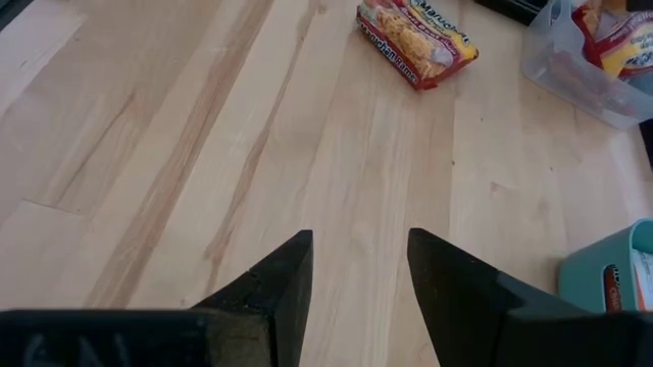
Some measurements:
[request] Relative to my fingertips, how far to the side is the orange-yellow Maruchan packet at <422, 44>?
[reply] Maybe 89 millimetres right.
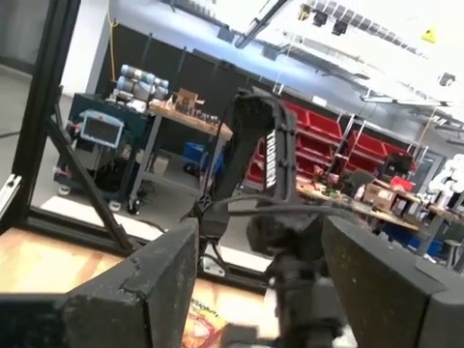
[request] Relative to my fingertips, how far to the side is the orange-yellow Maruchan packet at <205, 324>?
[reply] Maybe 49 millimetres left.
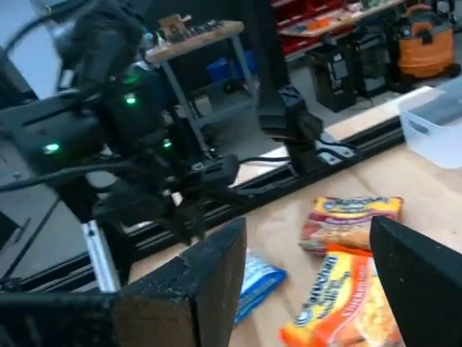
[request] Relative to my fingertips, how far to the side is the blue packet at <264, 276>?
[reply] Maybe 28 millimetres left.
